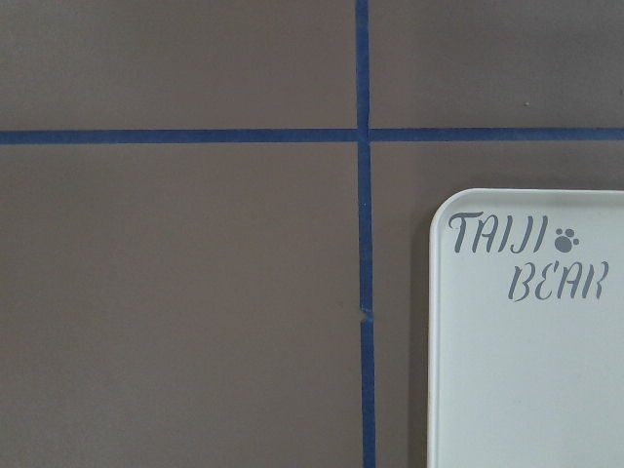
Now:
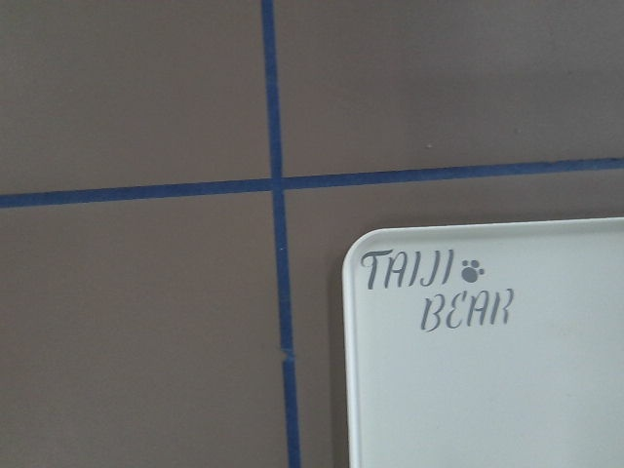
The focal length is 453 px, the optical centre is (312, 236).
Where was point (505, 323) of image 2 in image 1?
[598, 298]
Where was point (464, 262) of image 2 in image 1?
[558, 231]
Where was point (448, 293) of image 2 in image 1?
[539, 263]
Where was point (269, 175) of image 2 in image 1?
[355, 126]
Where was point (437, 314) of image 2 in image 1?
[526, 283]
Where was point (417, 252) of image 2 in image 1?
[509, 216]
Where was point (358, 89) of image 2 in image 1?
[455, 37]
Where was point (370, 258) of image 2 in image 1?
[459, 220]
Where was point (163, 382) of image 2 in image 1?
[235, 337]
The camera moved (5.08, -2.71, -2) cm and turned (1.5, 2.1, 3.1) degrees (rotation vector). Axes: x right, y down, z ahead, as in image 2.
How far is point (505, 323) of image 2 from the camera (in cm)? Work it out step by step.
Match in image 1: (598, 298)
Lens distortion: small
With the camera's turn undone = (598, 298) rotated by (-1.5, -2.1, -3.1) degrees = (579, 294)
Shift in x = 579 - 505 = 74 px
Pixels from centre = 579 - 312 = 267 px
Depth = (focal length * move right - pixels from centre * move ahead) / shift = (453 * 5.08 - 267 * (-2)) / 74 = (2301.24 - (-534)) / 74 = 2835.24 / 74 = 38.3 cm
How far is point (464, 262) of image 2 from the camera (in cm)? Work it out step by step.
Match in image 1: (558, 231)
Lens distortion: small
With the camera's turn undone = (558, 231) rotated by (-1.5, -2.1, -3.1) degrees = (537, 230)
Shift in x = 537 - 464 = 73 px
Pixels from centre = 537 - 312 = 225 px
Depth = (focal length * move right - pixels from centre * move ahead) / shift = (453 * 5.08 - 225 * (-2)) / 73 = (2301.24 - (-450)) / 73 = 2751.24 / 73 = 37.7 cm
